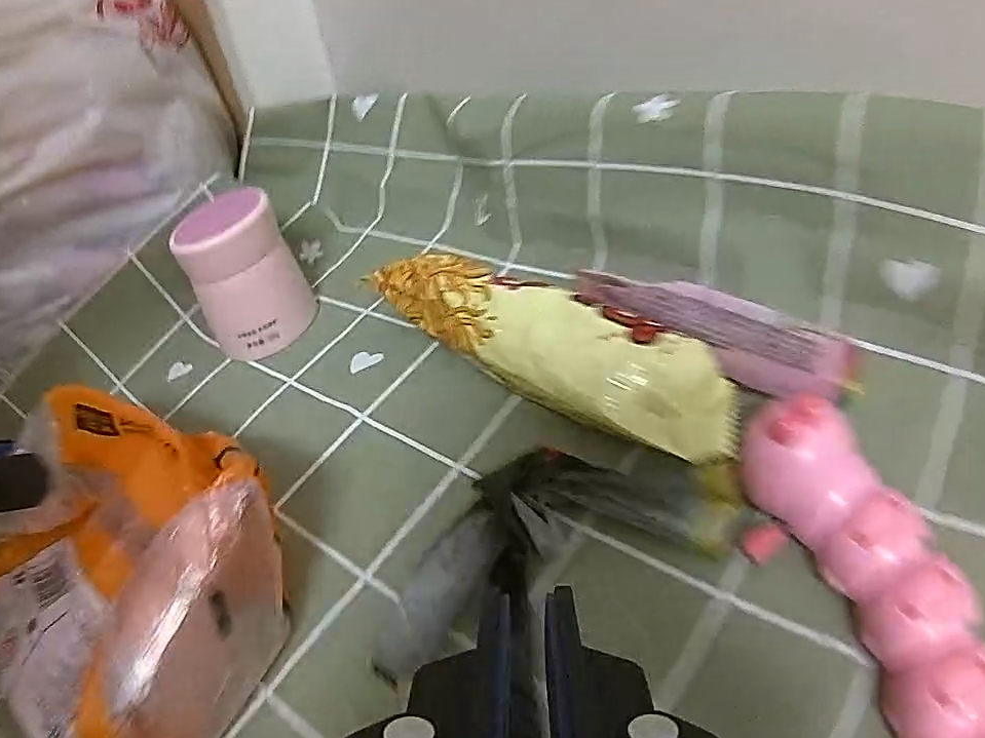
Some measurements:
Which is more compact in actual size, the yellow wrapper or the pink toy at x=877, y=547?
pink toy

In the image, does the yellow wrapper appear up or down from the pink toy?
up

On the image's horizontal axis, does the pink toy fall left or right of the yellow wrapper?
right

